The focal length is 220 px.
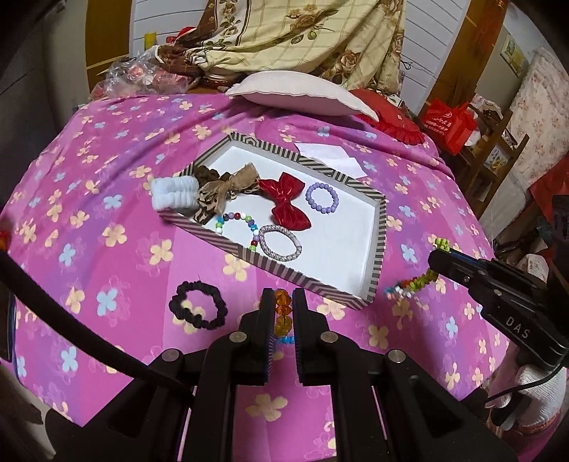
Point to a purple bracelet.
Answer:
[321,197]

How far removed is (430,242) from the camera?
0.398m

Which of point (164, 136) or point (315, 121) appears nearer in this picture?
point (164, 136)

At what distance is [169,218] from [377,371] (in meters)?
0.309

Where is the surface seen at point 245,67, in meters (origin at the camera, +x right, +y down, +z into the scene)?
(-0.151, -0.663, 0.646)

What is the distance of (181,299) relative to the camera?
23.2 centimetres

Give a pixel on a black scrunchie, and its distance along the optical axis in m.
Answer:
(198, 305), 0.244 m

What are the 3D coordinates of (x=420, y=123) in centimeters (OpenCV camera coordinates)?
(86.0, -73.5, 104.8)

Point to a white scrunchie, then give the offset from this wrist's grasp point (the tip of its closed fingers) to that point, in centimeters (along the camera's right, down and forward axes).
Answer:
(174, 193), offset (-14.4, -9.4, 12.5)

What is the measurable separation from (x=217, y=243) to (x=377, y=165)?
458 mm

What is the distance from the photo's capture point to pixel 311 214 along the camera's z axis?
36.1 cm

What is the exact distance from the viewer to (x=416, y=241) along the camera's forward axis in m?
0.390

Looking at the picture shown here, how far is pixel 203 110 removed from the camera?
0.483m

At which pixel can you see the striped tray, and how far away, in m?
(377, 248), 0.320 m

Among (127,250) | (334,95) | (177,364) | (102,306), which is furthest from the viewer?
(334,95)

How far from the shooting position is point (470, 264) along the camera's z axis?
12.1 centimetres

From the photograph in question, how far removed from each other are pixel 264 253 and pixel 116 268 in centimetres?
21.6

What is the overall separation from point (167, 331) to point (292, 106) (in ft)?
1.922

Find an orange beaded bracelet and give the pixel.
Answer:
(282,311)

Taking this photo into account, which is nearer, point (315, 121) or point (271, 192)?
point (271, 192)

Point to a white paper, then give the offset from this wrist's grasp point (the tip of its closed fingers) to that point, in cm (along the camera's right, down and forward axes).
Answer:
(328, 158), offset (9.9, -21.8, 33.7)

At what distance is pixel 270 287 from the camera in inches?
10.96

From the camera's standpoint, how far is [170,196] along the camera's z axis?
25.0 cm
